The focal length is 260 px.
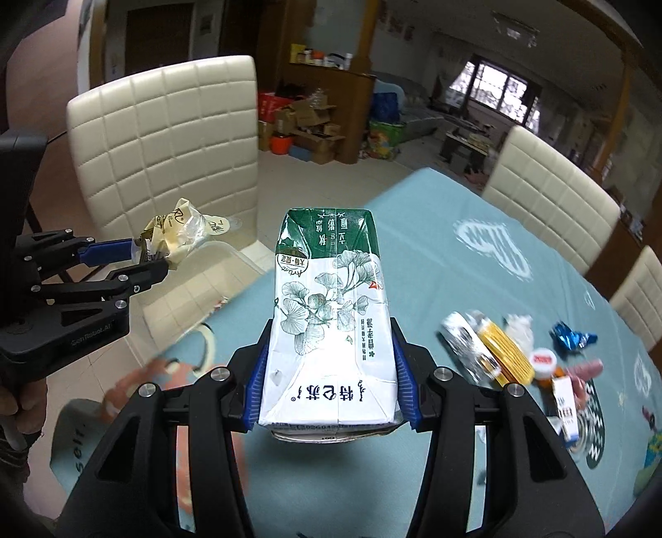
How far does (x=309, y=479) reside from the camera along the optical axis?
13.2cm

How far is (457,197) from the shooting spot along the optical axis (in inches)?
17.94

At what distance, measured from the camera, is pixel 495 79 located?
3.366 m

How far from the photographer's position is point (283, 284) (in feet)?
0.358

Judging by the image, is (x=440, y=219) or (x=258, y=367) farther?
(x=440, y=219)

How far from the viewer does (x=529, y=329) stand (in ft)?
0.717

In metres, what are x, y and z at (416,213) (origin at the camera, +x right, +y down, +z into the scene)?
(0.134, -0.083, 0.380)

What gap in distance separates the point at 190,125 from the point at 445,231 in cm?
49.1

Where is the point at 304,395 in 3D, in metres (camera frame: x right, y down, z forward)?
(-0.009, 0.046, 0.082)

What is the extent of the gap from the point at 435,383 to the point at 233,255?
455 mm

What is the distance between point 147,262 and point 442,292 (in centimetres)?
28.9

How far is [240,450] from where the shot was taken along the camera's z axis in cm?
13.8

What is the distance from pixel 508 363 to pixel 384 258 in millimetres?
184

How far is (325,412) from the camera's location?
0.077 m

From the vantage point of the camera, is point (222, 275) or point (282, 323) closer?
point (282, 323)

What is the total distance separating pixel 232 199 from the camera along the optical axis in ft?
1.820

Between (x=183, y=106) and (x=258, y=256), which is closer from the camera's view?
(x=183, y=106)

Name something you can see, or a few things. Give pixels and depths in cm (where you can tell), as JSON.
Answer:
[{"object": "teal tablecloth", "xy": [435, 265], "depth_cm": 30.3}, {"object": "blue foil wrapper", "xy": [571, 337]}, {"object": "yellow packet", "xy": [503, 356], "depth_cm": 19.2}]
